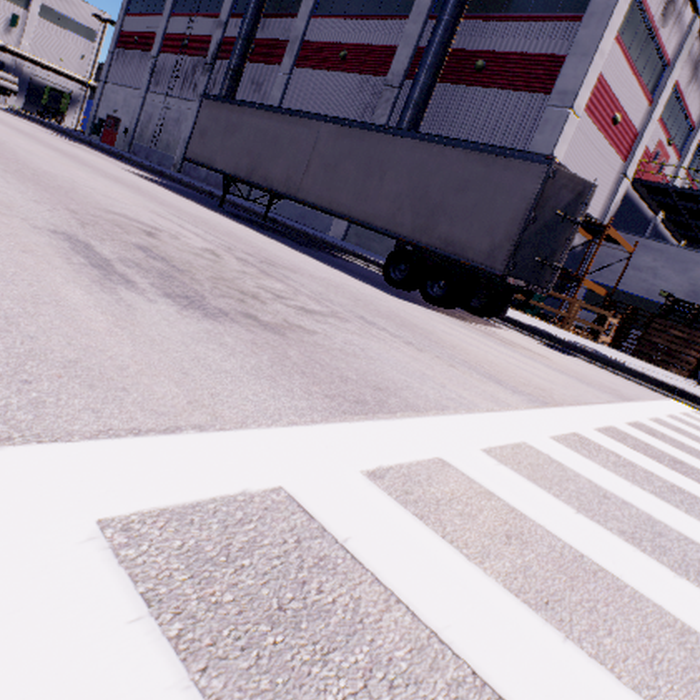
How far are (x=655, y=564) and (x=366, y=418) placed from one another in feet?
5.83

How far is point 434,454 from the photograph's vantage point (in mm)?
3476

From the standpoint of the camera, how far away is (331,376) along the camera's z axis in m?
4.21

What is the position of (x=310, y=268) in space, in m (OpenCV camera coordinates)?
(-0.86, -1.73, 10.94)

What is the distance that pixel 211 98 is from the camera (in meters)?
20.2

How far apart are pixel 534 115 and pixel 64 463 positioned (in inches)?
857

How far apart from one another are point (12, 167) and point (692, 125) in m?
34.1

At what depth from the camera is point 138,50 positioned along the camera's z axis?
39.3m

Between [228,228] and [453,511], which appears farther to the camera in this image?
[228,228]

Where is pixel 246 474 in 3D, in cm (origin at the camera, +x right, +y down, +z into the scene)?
(-46, 53, 234)

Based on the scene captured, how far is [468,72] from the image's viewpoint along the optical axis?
21637 millimetres

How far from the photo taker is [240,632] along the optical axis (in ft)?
5.09

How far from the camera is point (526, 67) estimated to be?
2016 centimetres

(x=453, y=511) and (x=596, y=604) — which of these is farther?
(x=453, y=511)

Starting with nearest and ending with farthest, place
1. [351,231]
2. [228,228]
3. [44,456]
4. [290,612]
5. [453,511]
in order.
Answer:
1. [290,612]
2. [44,456]
3. [453,511]
4. [228,228]
5. [351,231]

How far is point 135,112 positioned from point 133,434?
43.7m

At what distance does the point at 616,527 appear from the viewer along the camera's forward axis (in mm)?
3515

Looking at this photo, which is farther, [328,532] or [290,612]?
[328,532]

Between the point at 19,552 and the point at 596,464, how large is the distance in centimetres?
444

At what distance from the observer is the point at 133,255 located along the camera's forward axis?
5.67m

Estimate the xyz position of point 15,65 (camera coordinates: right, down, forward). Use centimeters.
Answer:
(-3975, -3375, 5714)

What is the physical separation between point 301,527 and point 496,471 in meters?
1.87

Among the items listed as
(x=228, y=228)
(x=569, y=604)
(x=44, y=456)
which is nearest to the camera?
(x=44, y=456)
